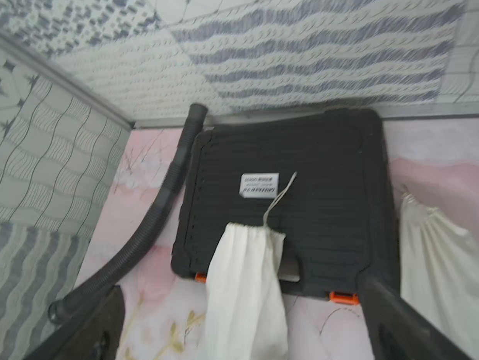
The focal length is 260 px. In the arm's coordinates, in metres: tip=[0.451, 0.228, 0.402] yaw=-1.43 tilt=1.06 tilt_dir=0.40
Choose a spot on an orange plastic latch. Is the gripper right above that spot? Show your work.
Orange plastic latch: at (343, 298)
Where the gripper would land: (345, 312)
Offset right in the image ≈ 0.006 m
Offset up in the image ≈ 0.013 m
Image right, in the arm's axes = (cos(yaw), sin(yaw)) = (cos(-1.43), sin(-1.43)) = (0.140, -0.990)
Image up, in the arm's axes = (-sin(yaw), cos(yaw)) = (0.990, 0.140)
Move = offset right * image right + offset up * image up = 0.006 * (0.140, -0.990) + 0.013 * (0.990, 0.140) = (0.014, -0.004) m
Target = tip + move = (0.451, 0.228) + (0.014, -0.004) = (0.465, 0.224) m
Length of the move = sqrt(0.014^2 + (-0.004)^2) = 0.015 m
Lined up (within 0.02 m)? 0.015 < 0.02, so yes
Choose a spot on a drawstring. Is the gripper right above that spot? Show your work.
Drawstring: at (281, 194)
Where the gripper would land: (345, 312)
Offset right in the image ≈ -0.061 m
Offset up in the image ≈ 0.154 m
Image right, in the arm's axes = (cos(yaw), sin(yaw)) = (cos(-1.43), sin(-1.43)) = (0.140, -0.990)
Image up, in the arm's axes = (-sin(yaw), cos(yaw)) = (0.990, 0.140)
Move = offset right * image right + offset up * image up = -0.061 * (0.140, -0.990) + 0.154 * (0.990, 0.140) = (0.144, 0.082) m
Target = tip + move = (0.451, 0.228) + (0.144, 0.082) = (0.595, 0.310) m
Length of the move = sqrt(0.144^2 + 0.082^2) = 0.166 m
Lined up (within 0.02 m)? 0.166 >= 0.02, so no
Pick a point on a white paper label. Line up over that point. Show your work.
White paper label: at (258, 186)
Where the gripper would land: (345, 312)
Offset right in the image ≈ -0.103 m
Offset up in the image ≈ 0.176 m
Image right, in the arm's axes = (cos(yaw), sin(yaw)) = (cos(-1.43), sin(-1.43)) = (0.140, -0.990)
Image up, in the arm's axes = (-sin(yaw), cos(yaw)) = (0.990, 0.140)
Move = offset right * image right + offset up * image up = -0.103 * (0.140, -0.990) + 0.176 * (0.990, 0.140) = (0.160, 0.127) m
Target = tip + move = (0.451, 0.228) + (0.160, 0.127) = (0.611, 0.355) m
Length of the move = sqrt(0.160^2 + 0.127^2) = 0.204 m
Lined up before moving (within 0.02 m)? 0.204 >= 0.02, so no
